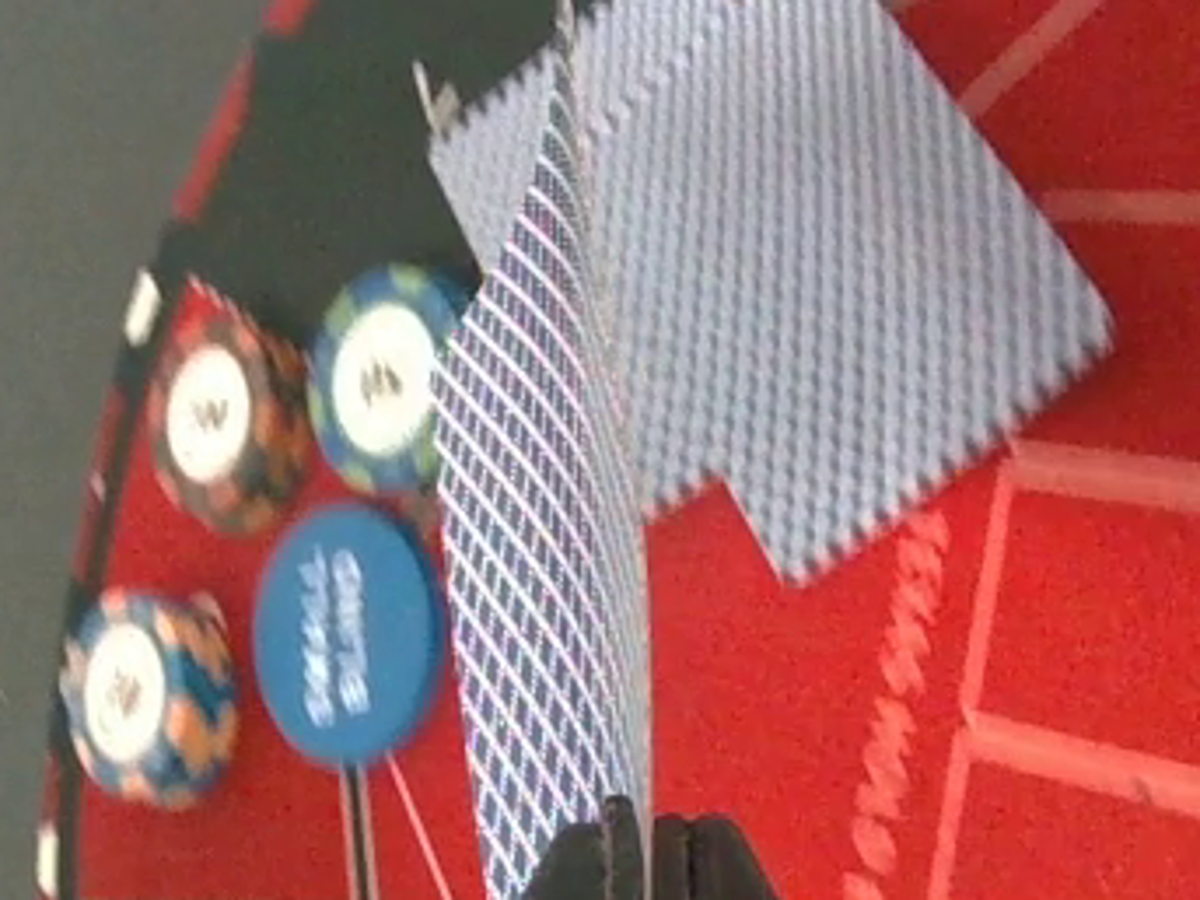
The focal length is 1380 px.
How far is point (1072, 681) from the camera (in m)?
0.178
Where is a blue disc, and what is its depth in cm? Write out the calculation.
Position in the image: (351, 621)
Opposite edges: (348, 506), (348, 765)
Size in pixels = 765 - 506 = 259 px
Actual size: about 4.8 cm
Depth = focal length * actual size / size in pixels = 1380 * 4.8 / 259 = 25.6 cm
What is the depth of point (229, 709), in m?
0.276
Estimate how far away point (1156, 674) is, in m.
0.172
